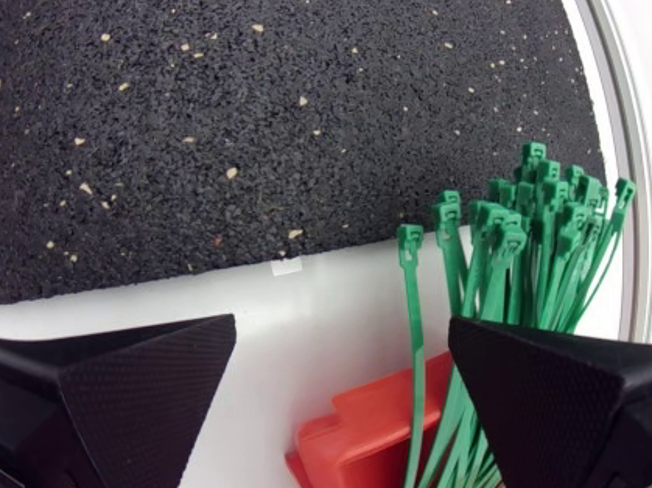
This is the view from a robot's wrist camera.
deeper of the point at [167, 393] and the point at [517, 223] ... point at [517, 223]
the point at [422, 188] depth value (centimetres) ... 17.9
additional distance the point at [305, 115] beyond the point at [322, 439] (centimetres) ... 4.4
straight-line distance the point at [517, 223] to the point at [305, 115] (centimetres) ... 10.2
